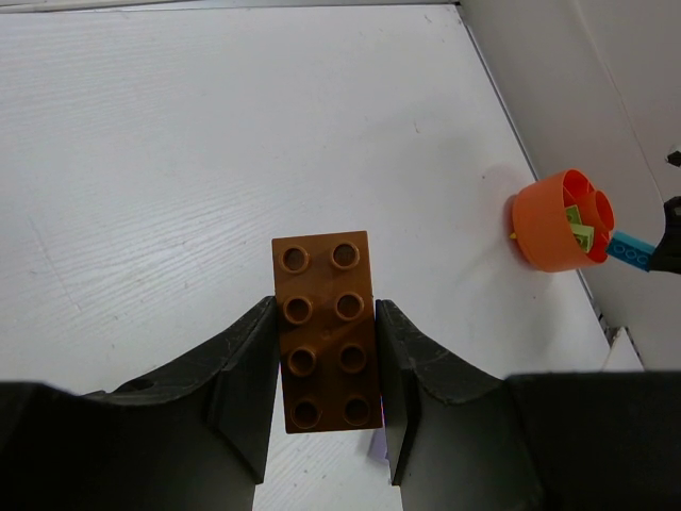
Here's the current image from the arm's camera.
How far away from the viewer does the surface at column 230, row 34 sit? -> The camera sees the surface at column 230, row 34 at a depth of 16.1 in.
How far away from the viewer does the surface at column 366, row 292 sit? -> The camera sees the surface at column 366, row 292 at a depth of 5.5 in.
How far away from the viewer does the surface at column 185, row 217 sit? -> The camera sees the surface at column 185, row 217 at a depth of 13.4 in.
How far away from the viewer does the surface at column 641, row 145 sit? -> The camera sees the surface at column 641, row 145 at a depth of 27.7 in.
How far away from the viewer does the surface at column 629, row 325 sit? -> The camera sees the surface at column 629, row 325 at a depth of 32.8 in.
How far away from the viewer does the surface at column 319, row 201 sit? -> The camera sees the surface at column 319, row 201 at a depth of 16.9 in.
